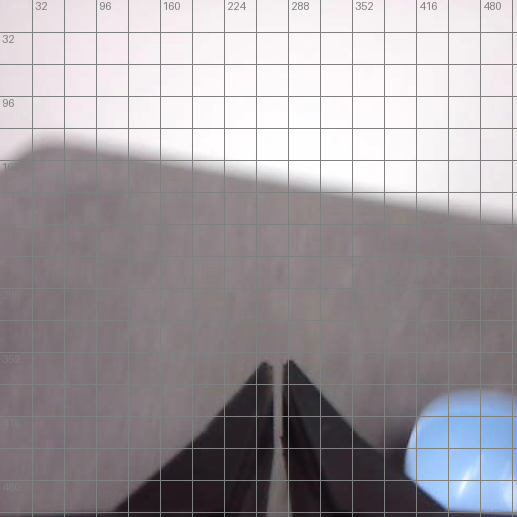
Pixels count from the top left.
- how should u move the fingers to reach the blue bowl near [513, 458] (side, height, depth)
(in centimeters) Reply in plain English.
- To get to the blue bowl near [513, 458]: 15.0 cm to the right, 16.0 cm down and 14.7 cm forward.
